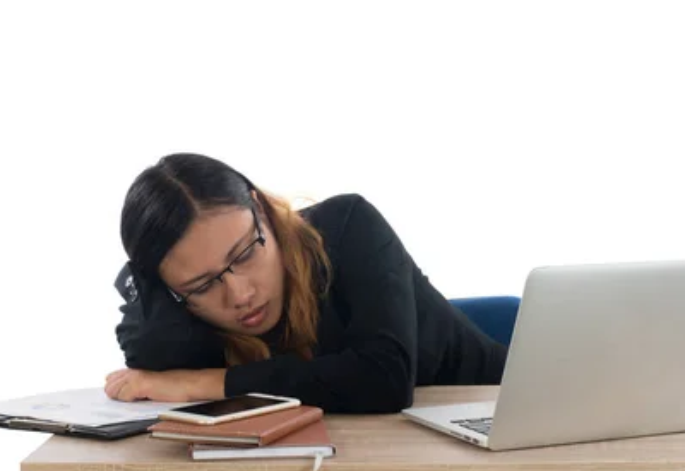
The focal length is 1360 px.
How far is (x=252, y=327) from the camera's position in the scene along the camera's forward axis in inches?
109

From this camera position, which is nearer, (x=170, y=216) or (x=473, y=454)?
(x=473, y=454)

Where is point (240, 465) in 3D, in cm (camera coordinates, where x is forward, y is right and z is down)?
(209, -15, 35)

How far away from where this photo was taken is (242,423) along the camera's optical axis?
7.06ft

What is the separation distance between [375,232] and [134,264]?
50cm

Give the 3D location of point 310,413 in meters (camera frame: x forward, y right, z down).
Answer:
(2.27, -0.05, 0.30)

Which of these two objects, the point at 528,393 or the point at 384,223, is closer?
the point at 528,393

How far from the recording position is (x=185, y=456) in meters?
2.14

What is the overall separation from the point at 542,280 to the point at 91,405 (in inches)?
36.7

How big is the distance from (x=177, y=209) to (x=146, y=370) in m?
0.32

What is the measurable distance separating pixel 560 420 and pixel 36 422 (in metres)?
0.88

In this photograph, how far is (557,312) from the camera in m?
2.06

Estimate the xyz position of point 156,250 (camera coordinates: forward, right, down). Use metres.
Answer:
(2.66, -0.36, 0.03)

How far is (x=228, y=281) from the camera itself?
266 cm

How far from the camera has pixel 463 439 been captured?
2221 mm

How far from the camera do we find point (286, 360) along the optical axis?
255 cm

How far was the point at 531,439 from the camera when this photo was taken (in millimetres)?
2162

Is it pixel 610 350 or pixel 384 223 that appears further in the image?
pixel 384 223

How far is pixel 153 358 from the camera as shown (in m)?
2.71

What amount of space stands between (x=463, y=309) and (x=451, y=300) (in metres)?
0.04

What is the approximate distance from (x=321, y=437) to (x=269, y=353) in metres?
0.67
